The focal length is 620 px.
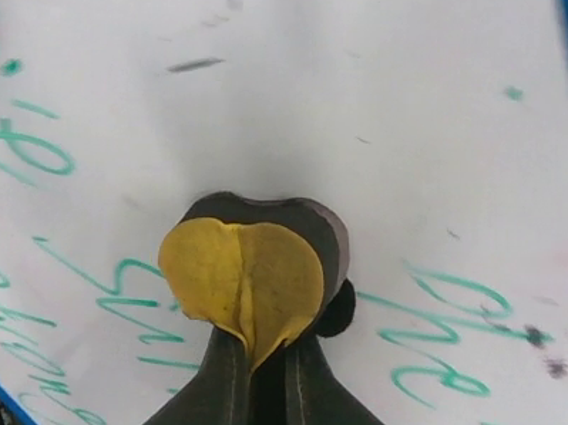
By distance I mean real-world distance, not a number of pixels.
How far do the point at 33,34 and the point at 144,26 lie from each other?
0.084 ft

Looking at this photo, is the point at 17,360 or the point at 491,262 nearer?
the point at 491,262

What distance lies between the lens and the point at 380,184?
0.12m

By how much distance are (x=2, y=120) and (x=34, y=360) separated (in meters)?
0.09

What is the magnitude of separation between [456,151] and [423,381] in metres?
0.06

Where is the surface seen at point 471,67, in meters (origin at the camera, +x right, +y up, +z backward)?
(0.031, 0.024, -0.104)

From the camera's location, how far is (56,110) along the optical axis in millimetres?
135

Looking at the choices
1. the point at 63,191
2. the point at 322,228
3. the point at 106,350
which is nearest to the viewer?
the point at 322,228

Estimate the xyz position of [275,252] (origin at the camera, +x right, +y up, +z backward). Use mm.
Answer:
(-2, -8, -116)

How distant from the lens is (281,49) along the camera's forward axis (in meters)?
0.11

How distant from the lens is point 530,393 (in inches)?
5.58

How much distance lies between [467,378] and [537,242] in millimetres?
43

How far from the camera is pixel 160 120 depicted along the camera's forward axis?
128mm

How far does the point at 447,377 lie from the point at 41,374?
0.425 ft

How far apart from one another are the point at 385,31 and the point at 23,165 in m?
0.09

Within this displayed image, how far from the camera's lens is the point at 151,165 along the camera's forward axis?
0.14 meters

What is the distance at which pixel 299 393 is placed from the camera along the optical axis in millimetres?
98

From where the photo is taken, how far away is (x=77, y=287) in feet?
0.56

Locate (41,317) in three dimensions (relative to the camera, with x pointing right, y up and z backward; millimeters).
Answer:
(-73, -32, -183)

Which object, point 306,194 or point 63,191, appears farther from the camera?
point 63,191

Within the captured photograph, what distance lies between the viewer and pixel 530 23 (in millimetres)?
98

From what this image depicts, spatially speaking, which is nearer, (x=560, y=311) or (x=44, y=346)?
(x=560, y=311)

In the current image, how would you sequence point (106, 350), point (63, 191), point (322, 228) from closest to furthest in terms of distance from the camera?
1. point (322, 228)
2. point (63, 191)
3. point (106, 350)
